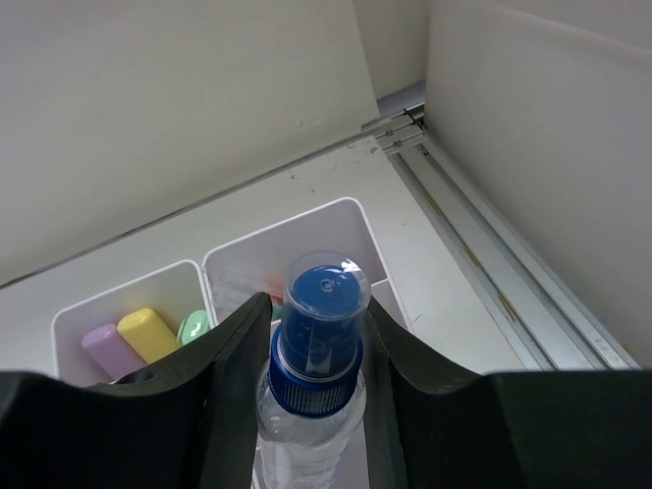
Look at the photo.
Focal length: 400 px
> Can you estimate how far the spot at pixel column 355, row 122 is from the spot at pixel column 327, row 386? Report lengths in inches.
That's roughly 18.0 inches.
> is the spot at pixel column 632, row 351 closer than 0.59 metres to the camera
yes
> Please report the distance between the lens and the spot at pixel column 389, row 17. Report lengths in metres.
0.463 metres.
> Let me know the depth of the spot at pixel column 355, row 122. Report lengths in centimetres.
That's 52.2 centimetres.
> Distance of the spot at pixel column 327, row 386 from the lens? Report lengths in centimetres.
It's 11.4 centimetres away.
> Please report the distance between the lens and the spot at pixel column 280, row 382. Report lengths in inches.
Roughly 4.6 inches.
